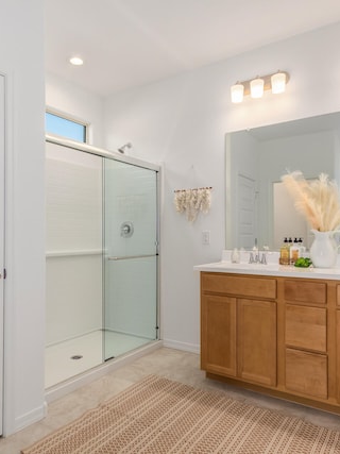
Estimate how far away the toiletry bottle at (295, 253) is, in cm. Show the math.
Edge pixels: (294, 238), (293, 265)
Physical span ≈ 21.0 cm
Span in the image = √((294 - 293)² + (265 - 238)²) = 27 px
Focal length ≈ 350 px
Depth = focal length × physical span / span in the image = 350 × 21.0 / 27 = 272.2 cm
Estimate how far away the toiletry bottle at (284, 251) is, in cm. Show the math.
Edge pixels: (284, 237), (284, 265)
Physical span ≈ 21.8 cm
Span in the image = 265 - 237 = 28 px
Depth = focal length × physical span / span in the image = 350 × 21.8 / 28 = 272.5 cm
